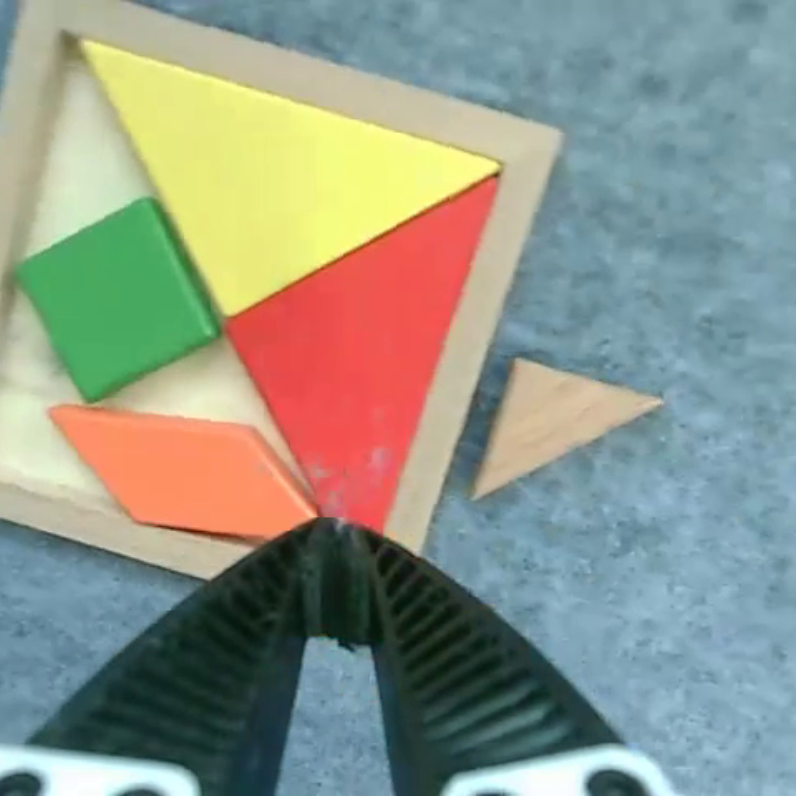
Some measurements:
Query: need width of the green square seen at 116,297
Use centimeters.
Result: 3.7
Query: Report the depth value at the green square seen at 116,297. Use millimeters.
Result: 168
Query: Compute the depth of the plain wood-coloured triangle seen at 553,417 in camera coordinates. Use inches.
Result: 6.6
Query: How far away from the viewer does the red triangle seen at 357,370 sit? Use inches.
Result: 6.6
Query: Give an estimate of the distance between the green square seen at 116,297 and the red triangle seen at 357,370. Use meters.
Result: 0.056
